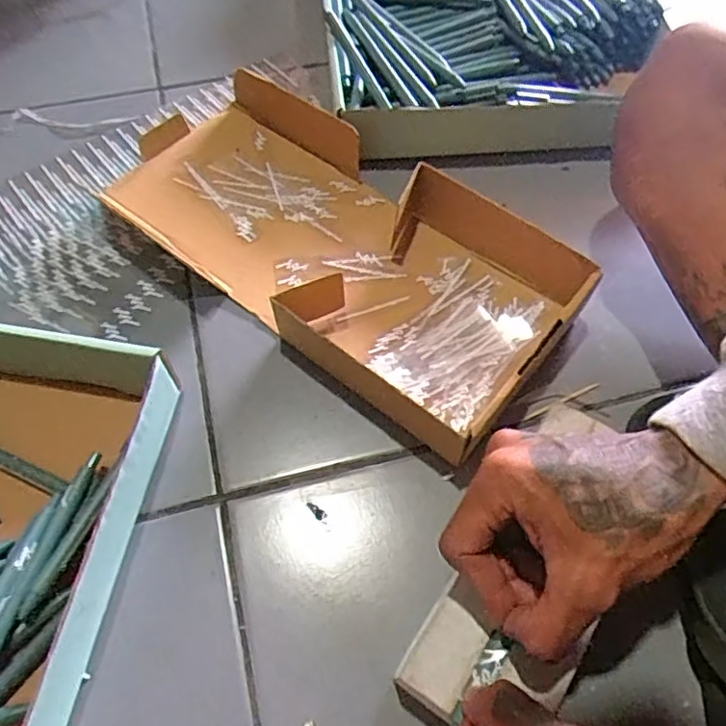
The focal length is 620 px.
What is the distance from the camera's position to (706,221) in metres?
0.355

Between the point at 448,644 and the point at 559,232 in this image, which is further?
the point at 559,232

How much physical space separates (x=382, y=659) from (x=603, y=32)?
53.9 cm

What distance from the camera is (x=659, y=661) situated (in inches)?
13.44

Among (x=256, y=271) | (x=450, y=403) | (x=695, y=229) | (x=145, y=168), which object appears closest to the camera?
(x=695, y=229)

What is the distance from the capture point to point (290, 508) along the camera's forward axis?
0.379 metres

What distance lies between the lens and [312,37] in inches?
32.17

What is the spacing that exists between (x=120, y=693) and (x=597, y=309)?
388 millimetres

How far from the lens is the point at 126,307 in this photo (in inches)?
17.79

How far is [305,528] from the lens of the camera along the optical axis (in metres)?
0.376

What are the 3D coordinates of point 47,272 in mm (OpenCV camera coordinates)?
(-238, -69, 466)

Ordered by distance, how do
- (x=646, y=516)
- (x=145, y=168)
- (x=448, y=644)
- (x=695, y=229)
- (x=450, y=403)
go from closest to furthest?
(x=646, y=516) → (x=448, y=644) → (x=695, y=229) → (x=450, y=403) → (x=145, y=168)

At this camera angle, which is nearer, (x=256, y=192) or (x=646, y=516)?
(x=646, y=516)

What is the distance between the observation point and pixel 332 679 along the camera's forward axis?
0.338m

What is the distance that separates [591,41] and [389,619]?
509mm

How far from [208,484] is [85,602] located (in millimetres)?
95

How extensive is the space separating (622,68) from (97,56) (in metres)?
0.565

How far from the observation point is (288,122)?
0.513 meters

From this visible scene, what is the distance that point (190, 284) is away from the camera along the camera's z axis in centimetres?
46.4

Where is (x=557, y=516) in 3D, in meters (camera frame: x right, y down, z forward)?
(0.084, 0.067, 0.268)

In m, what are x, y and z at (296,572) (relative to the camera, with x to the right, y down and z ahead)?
(-0.040, 0.124, 0.365)

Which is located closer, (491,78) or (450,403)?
(450,403)

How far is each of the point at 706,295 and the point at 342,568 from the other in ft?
0.877
